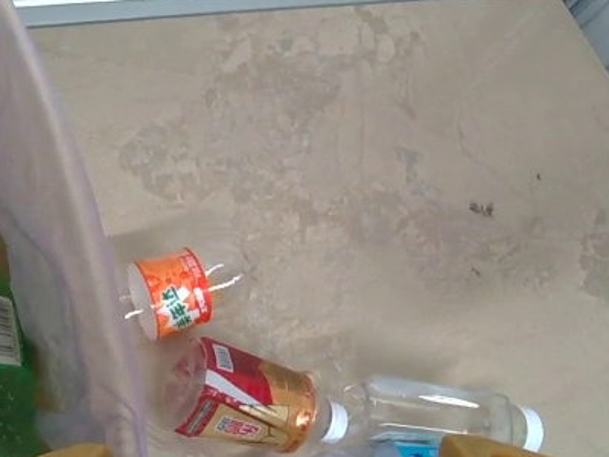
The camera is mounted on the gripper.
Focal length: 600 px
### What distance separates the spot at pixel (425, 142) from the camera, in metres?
0.630 m

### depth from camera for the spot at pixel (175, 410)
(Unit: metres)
0.381 m

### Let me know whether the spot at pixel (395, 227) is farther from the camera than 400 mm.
yes

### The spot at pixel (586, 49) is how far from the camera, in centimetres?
81.5 cm

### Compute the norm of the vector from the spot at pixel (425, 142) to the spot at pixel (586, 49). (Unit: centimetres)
34.4 cm

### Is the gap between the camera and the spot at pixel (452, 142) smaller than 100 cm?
yes

